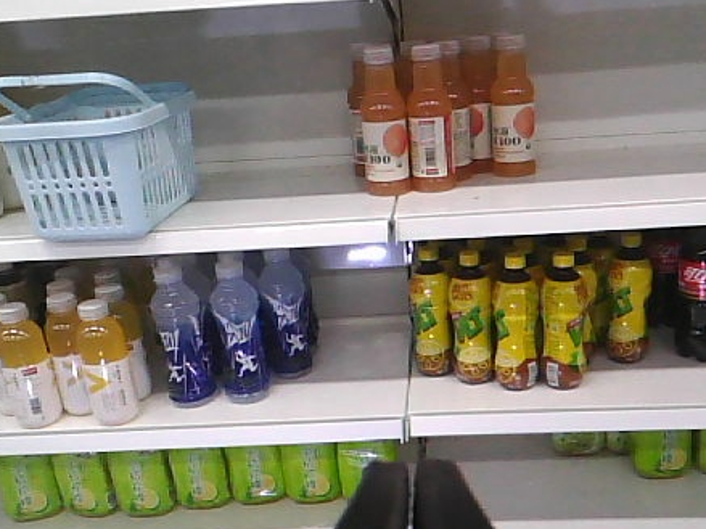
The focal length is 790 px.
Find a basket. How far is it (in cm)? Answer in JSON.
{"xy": [100, 156], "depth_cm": 96.0}
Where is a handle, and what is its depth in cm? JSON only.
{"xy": [86, 81], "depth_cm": 92.4}
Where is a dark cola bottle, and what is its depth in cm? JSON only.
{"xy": [705, 264], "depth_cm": 116.0}
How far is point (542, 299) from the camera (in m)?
1.137
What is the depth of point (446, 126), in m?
1.095
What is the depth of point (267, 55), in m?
1.285
